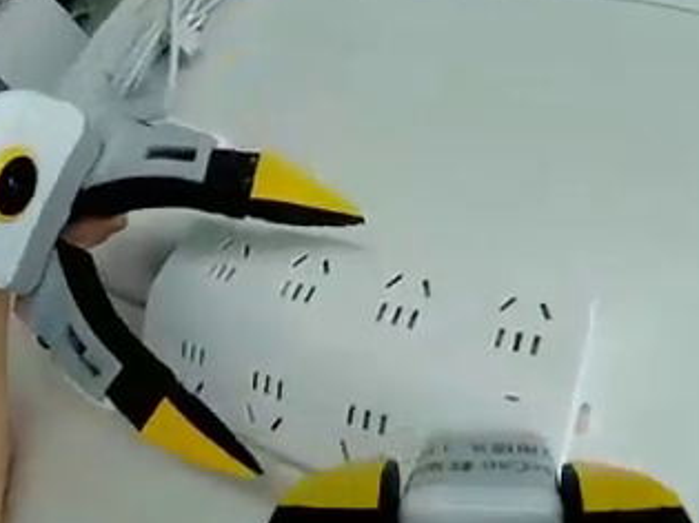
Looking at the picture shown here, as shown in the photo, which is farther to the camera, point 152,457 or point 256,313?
point 152,457

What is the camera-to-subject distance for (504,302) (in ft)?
0.545

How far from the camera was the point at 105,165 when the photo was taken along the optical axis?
7.36 inches

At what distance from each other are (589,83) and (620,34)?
5.0 centimetres

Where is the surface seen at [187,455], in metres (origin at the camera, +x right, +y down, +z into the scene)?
(-0.071, 0.076, 0.172)

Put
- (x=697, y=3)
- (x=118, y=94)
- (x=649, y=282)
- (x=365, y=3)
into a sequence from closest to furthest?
(x=649, y=282)
(x=697, y=3)
(x=365, y=3)
(x=118, y=94)

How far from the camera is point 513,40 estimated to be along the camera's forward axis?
246 millimetres

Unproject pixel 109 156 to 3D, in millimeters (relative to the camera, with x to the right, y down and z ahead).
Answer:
(-111, -45, 188)

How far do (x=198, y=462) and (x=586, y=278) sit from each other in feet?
0.595

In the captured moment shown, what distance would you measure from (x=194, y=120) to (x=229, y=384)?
8.33 inches

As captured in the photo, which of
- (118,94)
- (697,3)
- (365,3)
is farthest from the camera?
(118,94)

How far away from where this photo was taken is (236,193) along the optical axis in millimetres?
190

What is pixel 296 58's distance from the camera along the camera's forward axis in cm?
31.0

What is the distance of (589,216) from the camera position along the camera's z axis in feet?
0.623

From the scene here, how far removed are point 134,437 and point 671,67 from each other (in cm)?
37.8

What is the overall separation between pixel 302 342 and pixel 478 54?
19.1 centimetres

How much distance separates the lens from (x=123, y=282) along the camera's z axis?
29.2 centimetres

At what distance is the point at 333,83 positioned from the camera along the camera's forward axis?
0.284m

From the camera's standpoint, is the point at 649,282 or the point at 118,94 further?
the point at 118,94

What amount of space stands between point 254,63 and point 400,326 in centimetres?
24.9

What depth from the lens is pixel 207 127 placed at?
0.316 m

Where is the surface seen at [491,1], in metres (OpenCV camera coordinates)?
(0.084, -0.176, 0.268)
